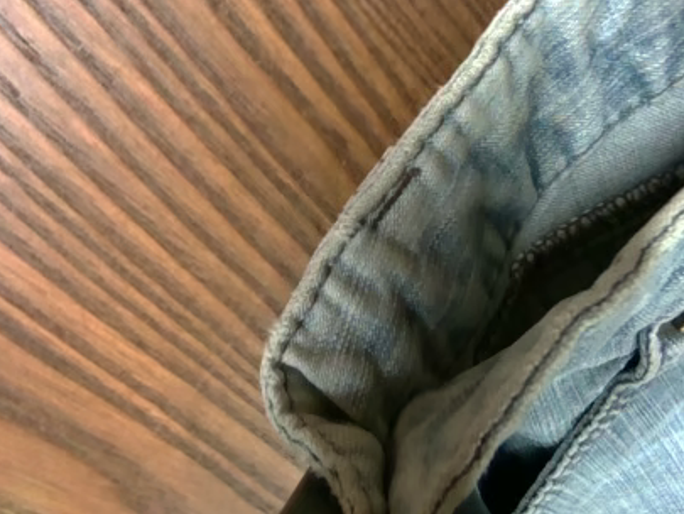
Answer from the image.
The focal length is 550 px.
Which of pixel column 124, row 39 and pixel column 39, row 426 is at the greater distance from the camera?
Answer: Pixel column 39, row 426 is more distant.
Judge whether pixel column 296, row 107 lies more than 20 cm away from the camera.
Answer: No.
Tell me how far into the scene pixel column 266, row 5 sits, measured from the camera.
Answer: Estimated at 9.7 cm.
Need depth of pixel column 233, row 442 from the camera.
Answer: It's roughly 15.3 cm from the lens.
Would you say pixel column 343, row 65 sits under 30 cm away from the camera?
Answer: Yes.
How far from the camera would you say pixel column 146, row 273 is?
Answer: 12.3 cm.
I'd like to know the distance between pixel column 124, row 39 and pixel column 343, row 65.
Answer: Just about 3.8 cm.
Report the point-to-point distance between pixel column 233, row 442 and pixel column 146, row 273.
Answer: Roughly 5.7 cm.
